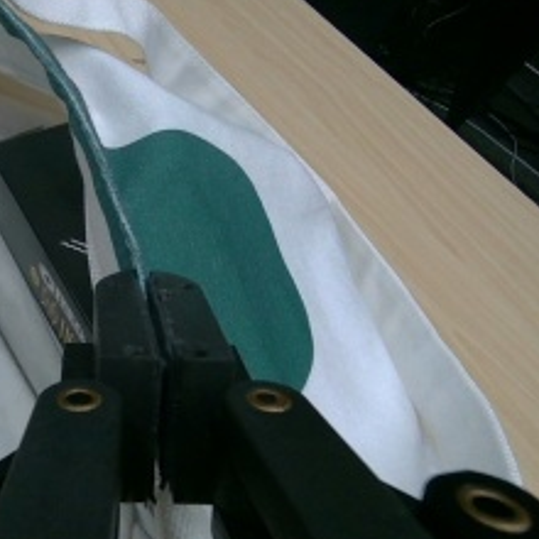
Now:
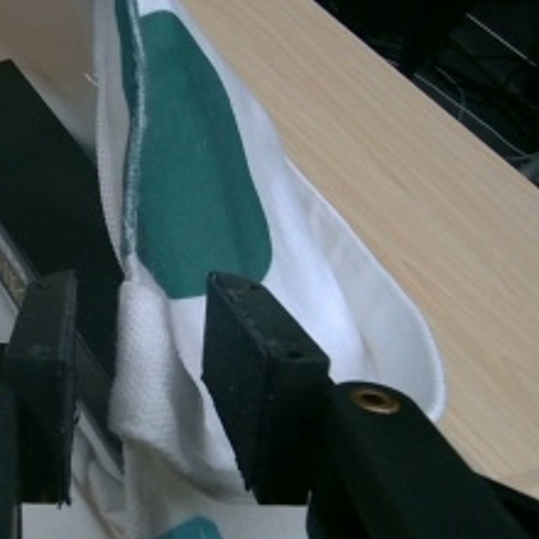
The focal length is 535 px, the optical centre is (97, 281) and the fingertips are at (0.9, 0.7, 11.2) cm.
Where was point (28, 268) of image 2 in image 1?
[86, 329]
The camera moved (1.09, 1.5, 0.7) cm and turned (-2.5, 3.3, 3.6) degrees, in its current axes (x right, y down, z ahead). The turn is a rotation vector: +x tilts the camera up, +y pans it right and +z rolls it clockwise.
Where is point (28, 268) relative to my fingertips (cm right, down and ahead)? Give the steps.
Same point in image 1: (86, 329)
Lens distortion: small
Without the rotation = (86, 329) rotated by (2.5, -3.3, -3.6) degrees = (58, 307)
Shift in y = 307 - 268 = 39 px
Pixels from centre = 307 - 281 = 26 px
Depth = (focal length × move down - pixels from centre × move ahead) / shift = (535 × 1.5 - 26 × 0.7) / 39 = (802.5 - 18.2) / 39 = 784.3 / 39 = 20.1 cm
Right of the camera = (x - centre x) × depth / focal length = (28 - 97) × 20.1 / 535 = -2.6 cm
Down from the camera = (y - centre y) × depth / focal length = (268 - 281) × 20.1 / 535 = -0.5 cm
Offset = (right, down, depth) - fingertips = (-2.6, -0.5, 20.1) - (0.9, 0.7, 11.2) = (-3.5, -1.2, 8.9) cm
Between the fingers? no
